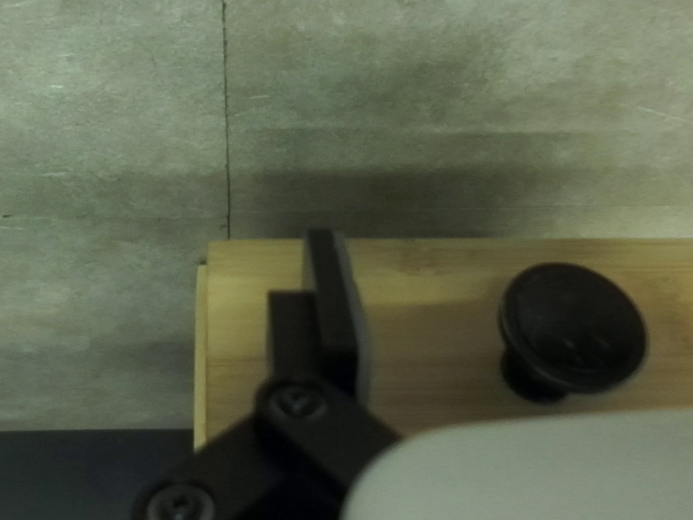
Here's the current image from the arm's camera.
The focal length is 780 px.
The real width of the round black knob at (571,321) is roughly 0.031m.
